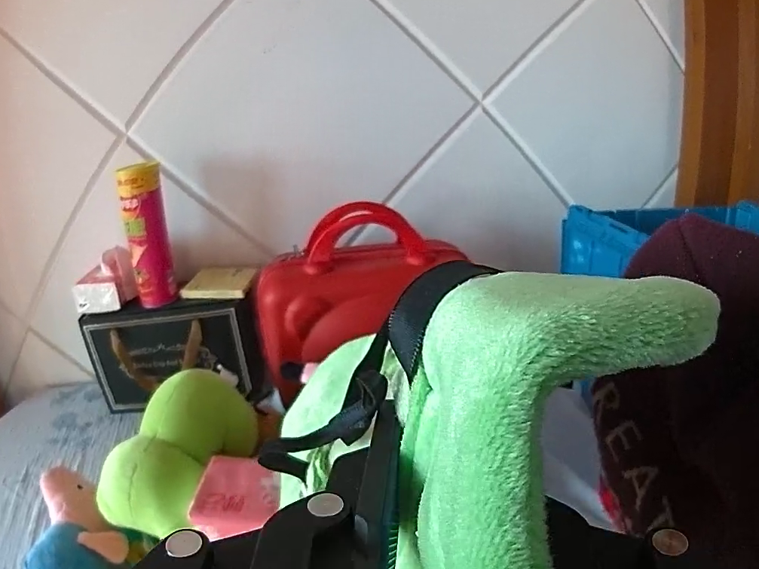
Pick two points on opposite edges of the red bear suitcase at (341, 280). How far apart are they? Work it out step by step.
True span ≈ 25.4 cm
Endpoints: (261, 346), (410, 224)
Span in the image = √((410 - 261)² + (346 - 224)²) = 193 px
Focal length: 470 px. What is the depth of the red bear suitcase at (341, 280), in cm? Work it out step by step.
Depth = focal length · true span / span in the image = 470 · 25.4 / 193 = 61.9 cm
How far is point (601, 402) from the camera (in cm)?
15.9
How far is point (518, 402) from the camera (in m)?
0.064
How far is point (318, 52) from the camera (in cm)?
64.2
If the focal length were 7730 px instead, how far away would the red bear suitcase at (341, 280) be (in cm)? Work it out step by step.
Depth = focal length · true span / span in the image = 7730 · 25.4 / 193 = 1017.3 cm
